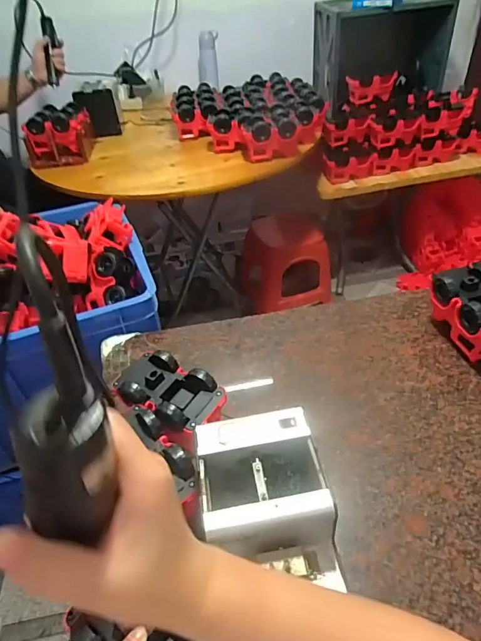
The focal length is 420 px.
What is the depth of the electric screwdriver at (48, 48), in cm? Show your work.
Opposite edges: (48, 16), (57, 86)
Actual size across the view ≈ 22.0 cm
Apparent size = √((57 - 48)² + (86 - 16)²) = 71 px
Depth = focal length · actual size / apparent size = 420 · 22.0 / 71 = 130.1 cm
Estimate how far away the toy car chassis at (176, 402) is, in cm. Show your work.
Opposite edges: (113, 383), (192, 451)
Actual size across the view ≈ 14.4 cm
Apparent size = √((192 - 113)² + (451 - 383)²) = 104 px
Depth = focal length · actual size / apparent size = 420 · 14.4 / 104 = 58.2 cm
